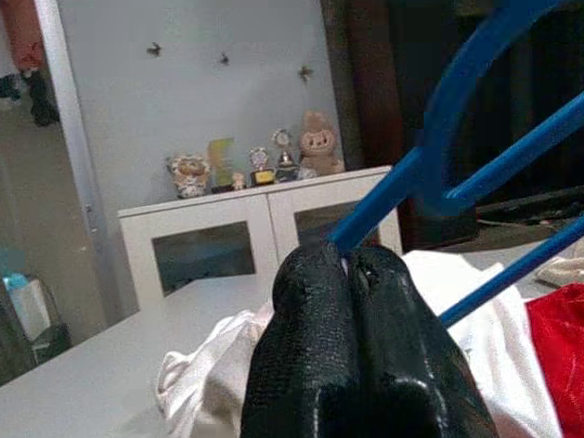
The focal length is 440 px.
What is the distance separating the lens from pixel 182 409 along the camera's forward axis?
267 mm

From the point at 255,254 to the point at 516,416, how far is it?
1020 millimetres

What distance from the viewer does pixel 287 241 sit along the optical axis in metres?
1.188

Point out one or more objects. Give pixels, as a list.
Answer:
- hanger [450, 88]

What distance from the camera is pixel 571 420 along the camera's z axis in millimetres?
215

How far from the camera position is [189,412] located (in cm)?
25.0

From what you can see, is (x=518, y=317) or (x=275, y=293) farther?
(x=518, y=317)

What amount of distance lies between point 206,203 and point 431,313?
3.559 feet

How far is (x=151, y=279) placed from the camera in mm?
1097

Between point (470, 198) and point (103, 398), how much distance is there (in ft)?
1.464

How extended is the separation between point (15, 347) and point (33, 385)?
32.51 inches

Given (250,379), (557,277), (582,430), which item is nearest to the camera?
(250,379)

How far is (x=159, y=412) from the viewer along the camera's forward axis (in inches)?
15.19

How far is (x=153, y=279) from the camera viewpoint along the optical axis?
109.9cm

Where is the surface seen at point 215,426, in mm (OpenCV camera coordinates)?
(-40, 107, 223)

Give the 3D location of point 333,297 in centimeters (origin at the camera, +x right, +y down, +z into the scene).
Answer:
(0.7, 1.3, 7.1)

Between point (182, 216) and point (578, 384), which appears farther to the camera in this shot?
point (182, 216)

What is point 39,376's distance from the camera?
54.6 centimetres
